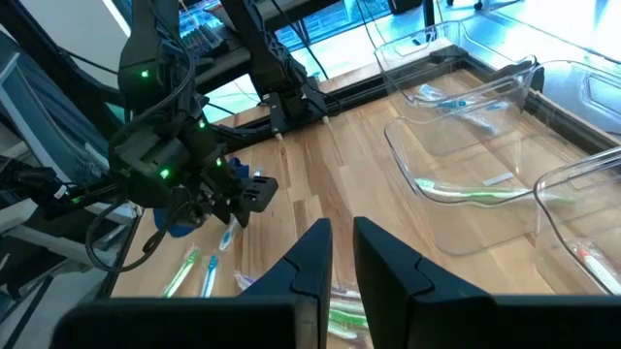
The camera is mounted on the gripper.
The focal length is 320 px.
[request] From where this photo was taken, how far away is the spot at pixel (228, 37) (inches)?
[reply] 42.9
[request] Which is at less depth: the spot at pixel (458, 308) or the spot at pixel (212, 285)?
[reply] spot at pixel (458, 308)
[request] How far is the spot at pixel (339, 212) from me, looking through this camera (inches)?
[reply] 18.6
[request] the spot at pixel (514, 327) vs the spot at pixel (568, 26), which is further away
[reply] spot at pixel (568, 26)
